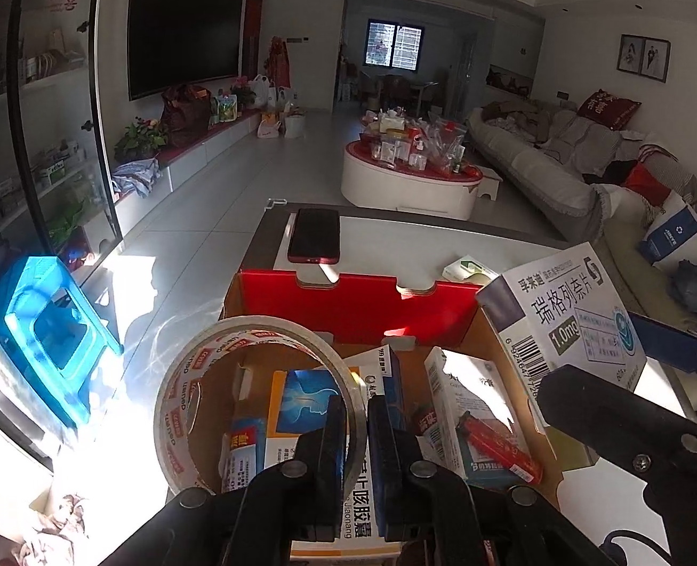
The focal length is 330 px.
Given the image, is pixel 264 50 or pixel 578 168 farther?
pixel 264 50

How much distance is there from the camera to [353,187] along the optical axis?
1580 mm

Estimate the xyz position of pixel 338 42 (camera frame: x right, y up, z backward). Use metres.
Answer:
(-0.148, 3.324, -3.607)

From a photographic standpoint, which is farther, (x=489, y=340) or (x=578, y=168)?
(x=578, y=168)

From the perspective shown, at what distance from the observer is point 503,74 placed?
3.658 meters

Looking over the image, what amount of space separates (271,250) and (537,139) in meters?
3.017

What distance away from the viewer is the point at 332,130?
3347mm

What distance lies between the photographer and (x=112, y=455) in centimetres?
61.6

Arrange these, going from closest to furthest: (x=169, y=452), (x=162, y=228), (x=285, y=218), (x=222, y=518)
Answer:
(x=222, y=518) → (x=169, y=452) → (x=285, y=218) → (x=162, y=228)

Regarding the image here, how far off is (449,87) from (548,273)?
548.1 centimetres

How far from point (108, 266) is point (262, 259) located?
1236 mm

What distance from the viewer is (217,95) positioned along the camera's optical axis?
2.408 m

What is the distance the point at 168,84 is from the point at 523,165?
2435 millimetres

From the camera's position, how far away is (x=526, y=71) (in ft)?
11.163

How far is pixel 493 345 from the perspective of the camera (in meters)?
0.273

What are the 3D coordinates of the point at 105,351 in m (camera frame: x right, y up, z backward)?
(-0.826, -0.206, -0.869)

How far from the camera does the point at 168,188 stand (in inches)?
64.11

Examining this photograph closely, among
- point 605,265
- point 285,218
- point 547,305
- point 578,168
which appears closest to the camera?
point 547,305

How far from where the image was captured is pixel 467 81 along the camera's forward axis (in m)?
4.133

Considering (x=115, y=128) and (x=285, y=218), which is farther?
(x=115, y=128)

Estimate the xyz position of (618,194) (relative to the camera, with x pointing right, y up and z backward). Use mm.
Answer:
(1266, 468, -1118)

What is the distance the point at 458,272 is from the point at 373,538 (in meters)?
0.374

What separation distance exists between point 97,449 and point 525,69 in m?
5.496
